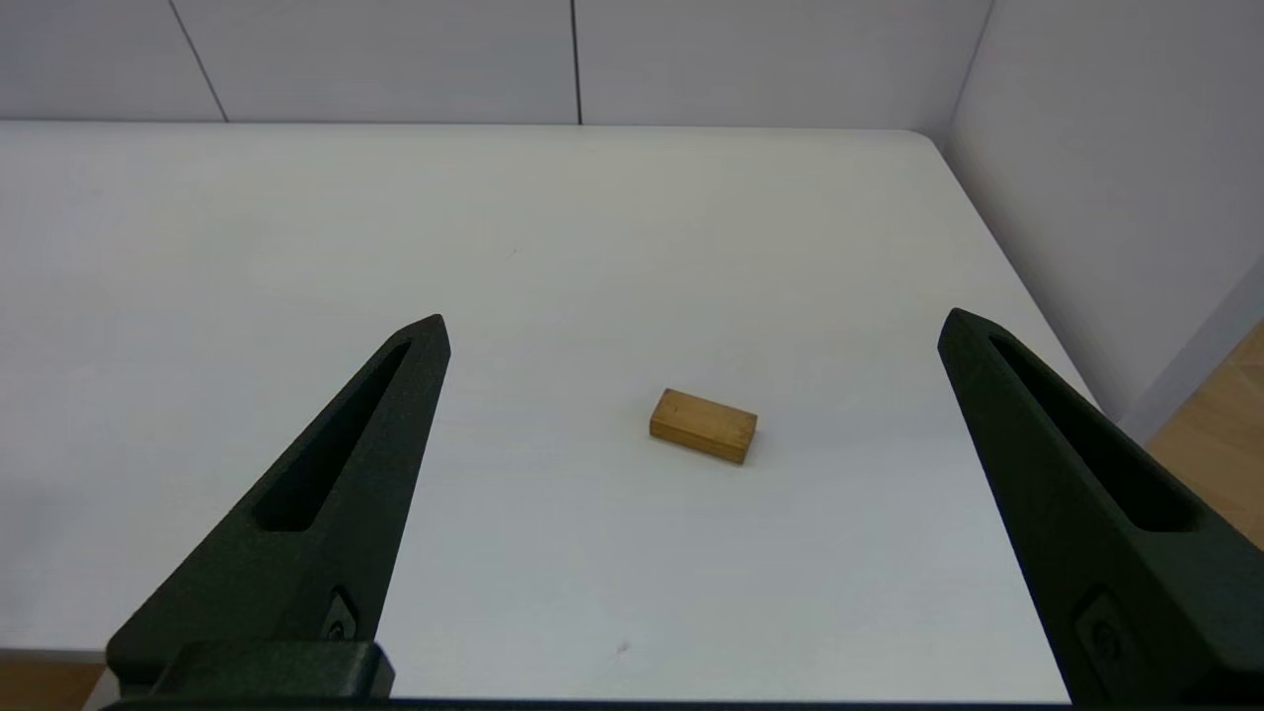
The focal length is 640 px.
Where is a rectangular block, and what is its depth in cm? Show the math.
Location: (695, 423)
Opposite edges: (654, 410), (750, 440)
Apparent size = √((750 − 654)² + (440 − 410)²) = 101 px
True size ≈ 5.6 cm
Distance = focal length × true size ÷ apparent size = 640 × 5.6 ÷ 101 = 35.5 cm
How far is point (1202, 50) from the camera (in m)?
0.338
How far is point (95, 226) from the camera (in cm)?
53.0
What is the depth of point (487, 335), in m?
0.438
